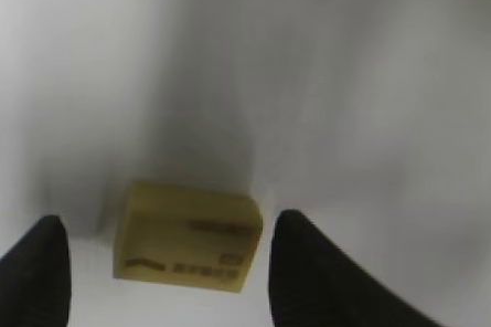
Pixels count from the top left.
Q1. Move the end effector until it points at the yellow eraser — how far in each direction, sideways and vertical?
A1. Move the gripper 0.2 centimetres right and 0.4 centimetres up.

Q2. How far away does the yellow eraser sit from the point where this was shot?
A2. The camera is 12.1 centimetres from the yellow eraser.

